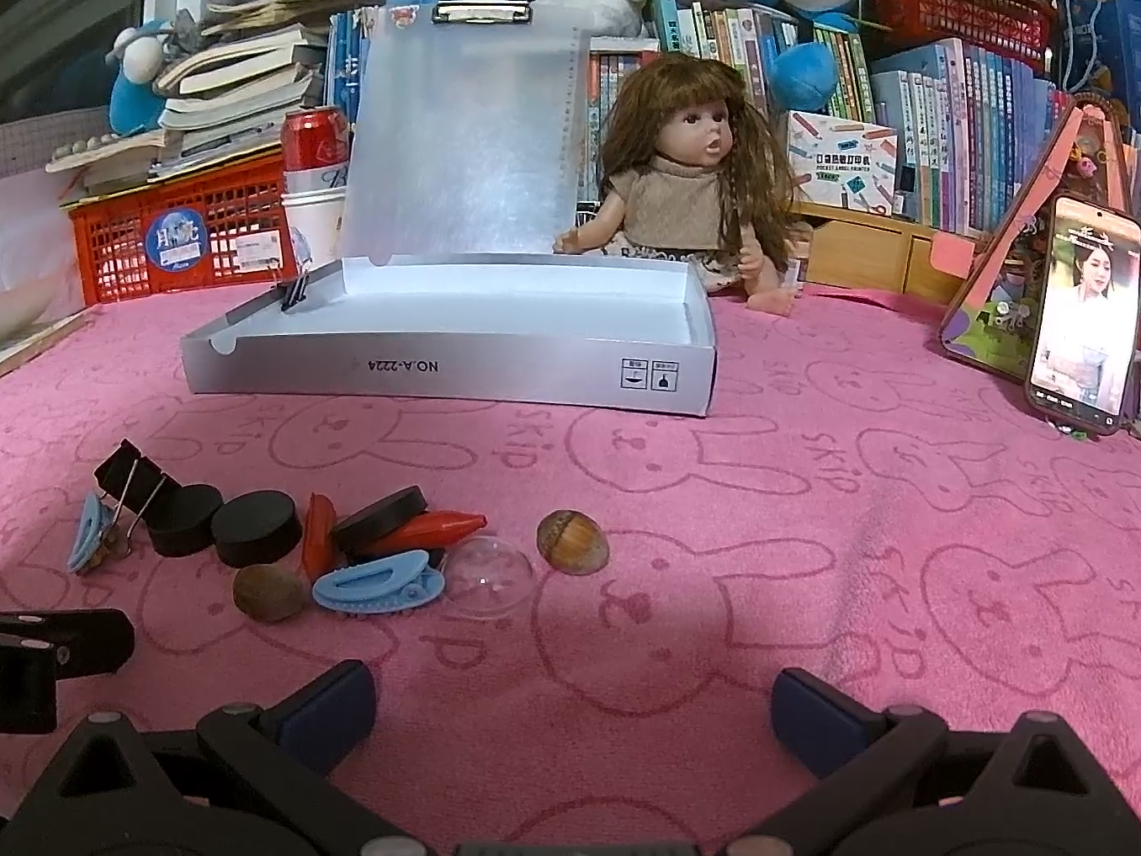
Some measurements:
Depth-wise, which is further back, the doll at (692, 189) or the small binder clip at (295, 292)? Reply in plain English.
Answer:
Of the pair the doll at (692, 189) and the small binder clip at (295, 292), the one farther out is the doll.
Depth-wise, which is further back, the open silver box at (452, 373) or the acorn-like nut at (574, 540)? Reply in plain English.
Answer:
Of the pair the open silver box at (452, 373) and the acorn-like nut at (574, 540), the one farther out is the open silver box.
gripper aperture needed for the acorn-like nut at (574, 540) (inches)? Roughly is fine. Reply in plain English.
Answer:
The span of the acorn-like nut at (574, 540) from edge to edge is 1 inch.
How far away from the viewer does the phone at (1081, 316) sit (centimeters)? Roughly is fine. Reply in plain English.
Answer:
From the viewpoint of this photo, the phone at (1081, 316) is 32 centimeters away.
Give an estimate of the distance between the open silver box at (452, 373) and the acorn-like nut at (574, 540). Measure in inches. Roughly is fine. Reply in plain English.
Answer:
The acorn-like nut at (574, 540) lies at a distance from the open silver box at (452, 373) of about 6 inches.
